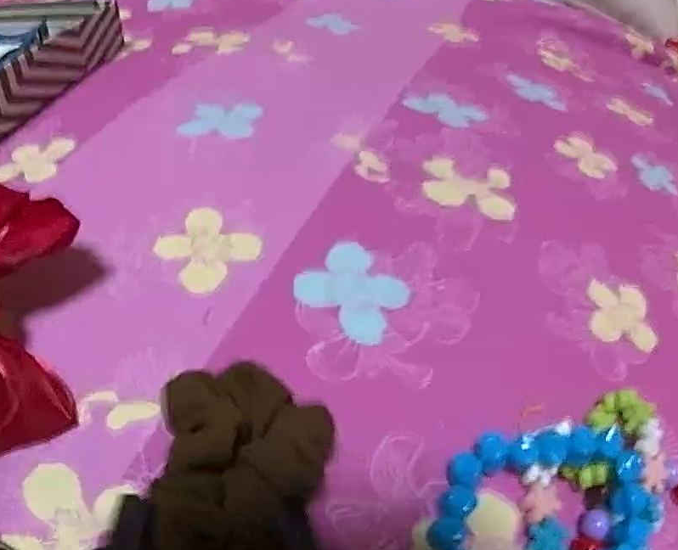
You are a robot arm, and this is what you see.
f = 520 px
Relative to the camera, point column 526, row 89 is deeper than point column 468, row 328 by 6 in.
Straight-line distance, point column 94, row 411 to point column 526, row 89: 13 in.
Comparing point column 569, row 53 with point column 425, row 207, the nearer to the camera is point column 425, row 207.
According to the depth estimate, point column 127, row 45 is 12 in from the camera.
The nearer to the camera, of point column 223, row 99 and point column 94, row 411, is point column 94, row 411.
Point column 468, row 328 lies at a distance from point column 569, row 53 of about 14 in.
